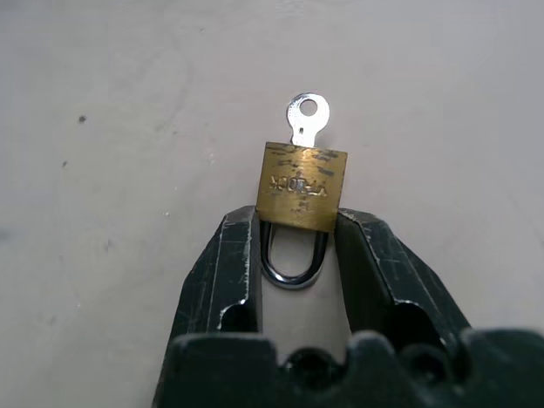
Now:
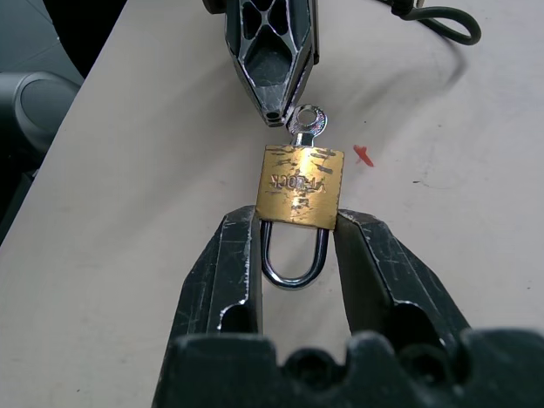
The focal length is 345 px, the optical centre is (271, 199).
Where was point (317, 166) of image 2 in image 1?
moved
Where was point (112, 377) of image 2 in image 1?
out of view
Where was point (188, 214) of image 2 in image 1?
out of view
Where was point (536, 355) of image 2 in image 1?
on the gripper
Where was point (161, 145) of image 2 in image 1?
out of view
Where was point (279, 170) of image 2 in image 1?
moved
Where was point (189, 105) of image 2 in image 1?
out of view
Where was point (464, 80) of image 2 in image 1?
out of view
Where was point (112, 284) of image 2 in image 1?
out of view
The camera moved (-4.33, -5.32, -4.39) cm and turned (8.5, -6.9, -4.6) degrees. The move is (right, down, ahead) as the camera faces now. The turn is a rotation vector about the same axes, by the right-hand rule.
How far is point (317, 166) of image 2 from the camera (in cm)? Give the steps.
Same point in image 1: it moved, so can't triangulate
Depth: about 10.6 cm
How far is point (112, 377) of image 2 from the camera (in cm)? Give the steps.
Same point in image 1: out of view, so can't triangulate
Depth: about 15.5 cm
